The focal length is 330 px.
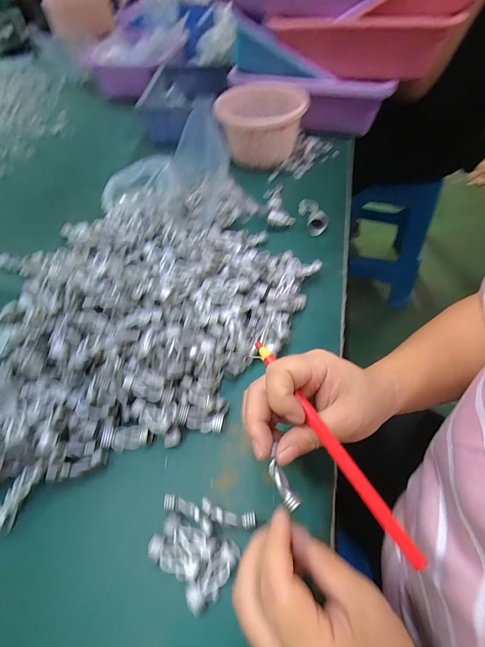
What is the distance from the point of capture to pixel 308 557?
0.184m

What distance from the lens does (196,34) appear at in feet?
2.802

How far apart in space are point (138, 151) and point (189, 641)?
73.1cm

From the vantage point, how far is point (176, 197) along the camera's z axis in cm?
53.6

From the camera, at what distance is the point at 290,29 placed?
564mm

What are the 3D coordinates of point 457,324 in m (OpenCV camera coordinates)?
(0.208, 0.003, 0.308)

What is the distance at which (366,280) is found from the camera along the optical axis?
1308 millimetres

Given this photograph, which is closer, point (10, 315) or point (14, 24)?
point (10, 315)

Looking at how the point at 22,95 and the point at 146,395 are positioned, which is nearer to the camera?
the point at 146,395

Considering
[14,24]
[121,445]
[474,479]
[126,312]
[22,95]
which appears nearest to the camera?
[474,479]

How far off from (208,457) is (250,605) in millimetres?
132

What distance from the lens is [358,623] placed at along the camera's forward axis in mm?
153

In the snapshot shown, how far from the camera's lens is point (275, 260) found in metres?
0.414

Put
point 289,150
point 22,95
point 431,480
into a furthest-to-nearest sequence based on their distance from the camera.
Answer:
point 22,95 → point 289,150 → point 431,480

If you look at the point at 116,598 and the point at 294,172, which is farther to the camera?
the point at 294,172

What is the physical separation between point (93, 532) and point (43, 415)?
0.109 meters

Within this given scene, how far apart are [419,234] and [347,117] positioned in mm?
1155

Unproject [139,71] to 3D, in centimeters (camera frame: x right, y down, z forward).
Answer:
(-22.6, -55.2, 79.9)

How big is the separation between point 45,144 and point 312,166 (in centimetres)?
56.2

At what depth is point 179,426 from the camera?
0.959ft

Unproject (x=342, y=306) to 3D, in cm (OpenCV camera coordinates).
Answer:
(12.1, -1.8, 39.5)

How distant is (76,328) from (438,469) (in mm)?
342

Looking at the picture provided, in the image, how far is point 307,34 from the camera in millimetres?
567
